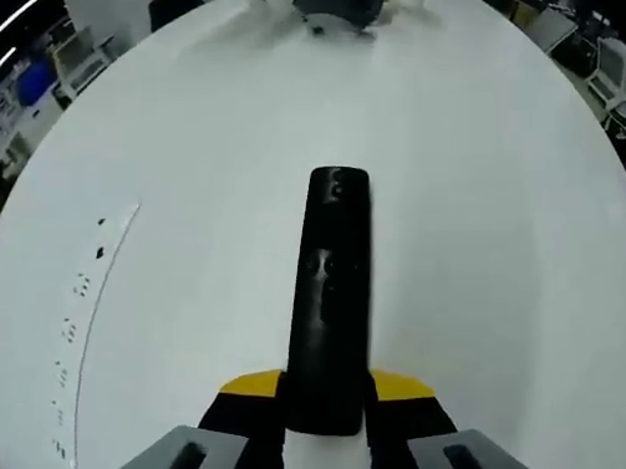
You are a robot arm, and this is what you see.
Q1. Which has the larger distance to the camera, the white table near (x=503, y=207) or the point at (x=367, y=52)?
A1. The point at (x=367, y=52)

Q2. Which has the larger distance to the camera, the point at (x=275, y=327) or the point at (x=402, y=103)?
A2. The point at (x=402, y=103)

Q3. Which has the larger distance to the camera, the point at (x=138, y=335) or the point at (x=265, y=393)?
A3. The point at (x=138, y=335)

